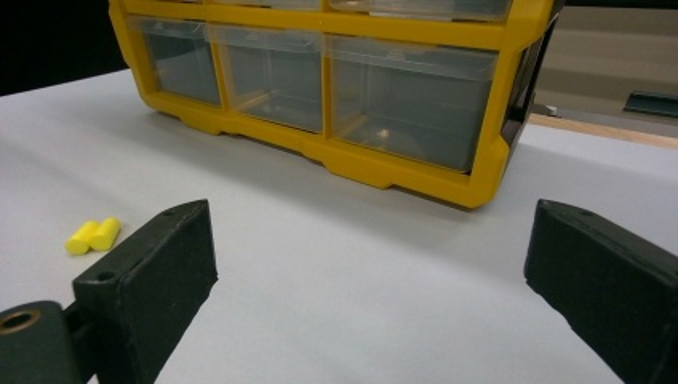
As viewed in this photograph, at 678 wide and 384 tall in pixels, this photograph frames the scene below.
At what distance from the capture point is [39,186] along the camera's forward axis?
277 millimetres

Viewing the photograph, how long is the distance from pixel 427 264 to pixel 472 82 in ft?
0.37

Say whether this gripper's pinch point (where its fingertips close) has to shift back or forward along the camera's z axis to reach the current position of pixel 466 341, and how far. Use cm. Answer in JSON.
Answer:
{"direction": "forward", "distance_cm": 4.8}

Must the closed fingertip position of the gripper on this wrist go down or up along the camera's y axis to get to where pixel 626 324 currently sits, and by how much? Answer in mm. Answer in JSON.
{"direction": "down", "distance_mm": 20}

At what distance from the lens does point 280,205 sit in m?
0.25

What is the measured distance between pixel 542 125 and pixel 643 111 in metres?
1.01

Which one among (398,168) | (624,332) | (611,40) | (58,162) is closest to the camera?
(624,332)

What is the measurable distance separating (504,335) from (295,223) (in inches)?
5.43

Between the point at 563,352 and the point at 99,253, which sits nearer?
the point at 563,352

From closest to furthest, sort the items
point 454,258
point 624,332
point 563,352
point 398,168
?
point 624,332 → point 563,352 → point 454,258 → point 398,168

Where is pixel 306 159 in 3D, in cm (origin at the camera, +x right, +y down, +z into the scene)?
(-2.9, -2.9, 31.1)

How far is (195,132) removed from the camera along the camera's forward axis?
36.5cm

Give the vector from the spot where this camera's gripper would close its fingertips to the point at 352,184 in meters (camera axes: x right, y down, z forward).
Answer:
(0.002, -0.012, 0.162)

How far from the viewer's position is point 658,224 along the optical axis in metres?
0.23

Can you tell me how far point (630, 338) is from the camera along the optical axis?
0.07m

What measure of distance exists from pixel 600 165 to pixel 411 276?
0.731 feet

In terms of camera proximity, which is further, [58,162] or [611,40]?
[611,40]

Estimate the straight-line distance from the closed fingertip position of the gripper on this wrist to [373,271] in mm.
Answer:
95

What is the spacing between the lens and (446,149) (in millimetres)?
239

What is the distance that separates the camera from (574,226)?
3.10 inches

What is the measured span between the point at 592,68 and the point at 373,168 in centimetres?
121.2

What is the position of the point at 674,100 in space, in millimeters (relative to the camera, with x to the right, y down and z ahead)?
(1005, -274, 1036)

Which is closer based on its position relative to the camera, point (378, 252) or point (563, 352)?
point (563, 352)

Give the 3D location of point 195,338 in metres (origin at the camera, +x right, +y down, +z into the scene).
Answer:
(-0.067, 0.069, 0.163)

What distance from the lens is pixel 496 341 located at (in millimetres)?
160

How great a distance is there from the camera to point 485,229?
22.7 centimetres

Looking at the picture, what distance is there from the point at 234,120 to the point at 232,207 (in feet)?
0.38
